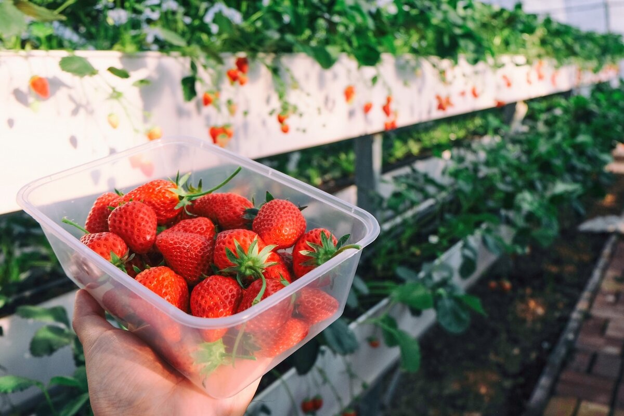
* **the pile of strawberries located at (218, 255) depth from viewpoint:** 0.326m.
